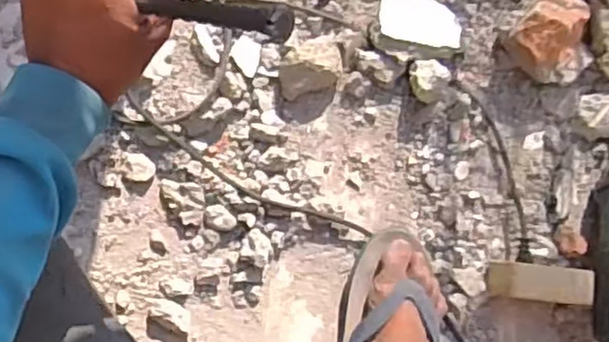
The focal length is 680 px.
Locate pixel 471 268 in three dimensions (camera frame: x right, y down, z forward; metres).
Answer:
(0.191, 0.114, 0.835)

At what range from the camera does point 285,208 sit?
772 millimetres

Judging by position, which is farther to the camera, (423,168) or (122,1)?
(423,168)

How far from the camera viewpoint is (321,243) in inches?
31.12

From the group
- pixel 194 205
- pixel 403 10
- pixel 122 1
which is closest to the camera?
pixel 122 1

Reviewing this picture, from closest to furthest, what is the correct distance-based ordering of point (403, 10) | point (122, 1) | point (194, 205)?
1. point (122, 1)
2. point (194, 205)
3. point (403, 10)

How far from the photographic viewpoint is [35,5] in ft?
1.204

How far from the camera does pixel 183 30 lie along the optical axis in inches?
29.92

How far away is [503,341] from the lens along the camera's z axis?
0.856m

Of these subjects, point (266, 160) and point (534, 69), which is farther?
point (534, 69)

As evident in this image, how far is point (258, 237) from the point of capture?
2.455 feet

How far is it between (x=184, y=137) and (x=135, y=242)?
0.416 ft

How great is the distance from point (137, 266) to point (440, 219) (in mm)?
355

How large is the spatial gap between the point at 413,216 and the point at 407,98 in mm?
139

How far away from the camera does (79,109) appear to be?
0.371 meters

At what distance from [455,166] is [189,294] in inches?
13.70

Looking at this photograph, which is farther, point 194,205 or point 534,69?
point 534,69

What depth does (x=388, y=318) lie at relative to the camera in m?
0.754

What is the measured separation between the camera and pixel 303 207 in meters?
0.779

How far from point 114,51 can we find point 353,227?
485 mm

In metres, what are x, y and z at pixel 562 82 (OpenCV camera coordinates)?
(0.305, -0.107, 0.873)

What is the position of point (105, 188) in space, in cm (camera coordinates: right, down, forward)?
(-21.5, 1.9, 72.0)

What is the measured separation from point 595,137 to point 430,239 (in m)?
0.249
